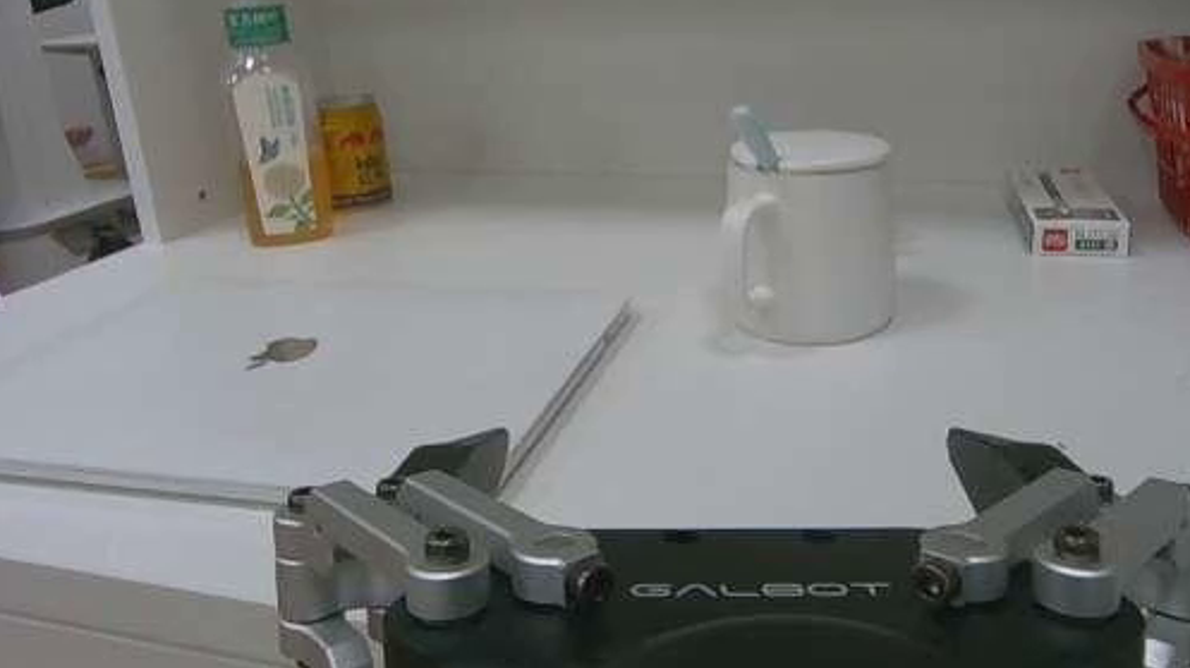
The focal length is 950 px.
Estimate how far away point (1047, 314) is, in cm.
50.7
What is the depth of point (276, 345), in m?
0.48
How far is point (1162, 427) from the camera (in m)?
0.39
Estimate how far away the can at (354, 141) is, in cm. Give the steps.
Actual size ≈ 8.6 cm
Edges: (347, 97), (364, 201)
Size in the image = √((364 - 347)² + (201 - 97)²) = 105 px
Depth = focal length · actual size / size in the image = 950 · 8.6 / 105 = 77.8 cm
